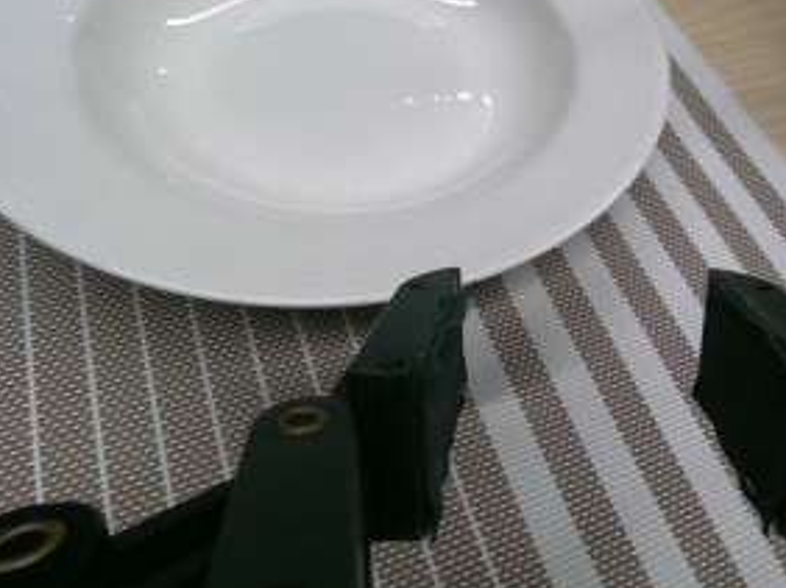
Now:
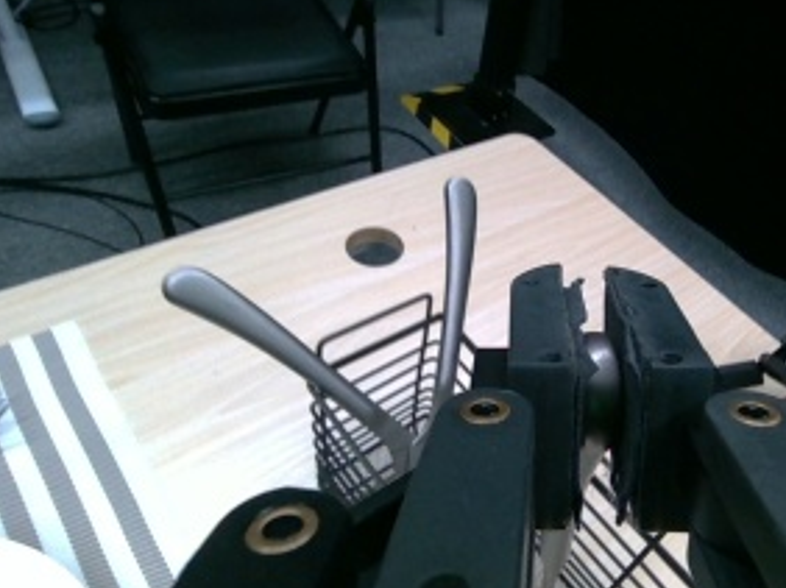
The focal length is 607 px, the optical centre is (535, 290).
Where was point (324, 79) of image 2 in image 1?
out of view
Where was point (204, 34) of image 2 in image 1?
out of view
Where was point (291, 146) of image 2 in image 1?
out of view
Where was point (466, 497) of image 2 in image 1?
on the gripper
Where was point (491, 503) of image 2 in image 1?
on the gripper
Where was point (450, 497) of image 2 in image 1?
on the gripper
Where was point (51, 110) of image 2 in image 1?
out of view
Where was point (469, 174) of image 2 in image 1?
out of view
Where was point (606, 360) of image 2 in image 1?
moved
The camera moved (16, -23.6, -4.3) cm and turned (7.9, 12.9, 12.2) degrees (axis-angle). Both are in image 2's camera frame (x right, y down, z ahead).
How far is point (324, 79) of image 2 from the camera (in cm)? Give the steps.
In image 1: out of view, so can't triangulate
Estimated depth ≈ 108.7 cm
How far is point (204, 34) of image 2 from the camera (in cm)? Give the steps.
In image 1: out of view, so can't triangulate
Estimated depth ≈ 105.7 cm
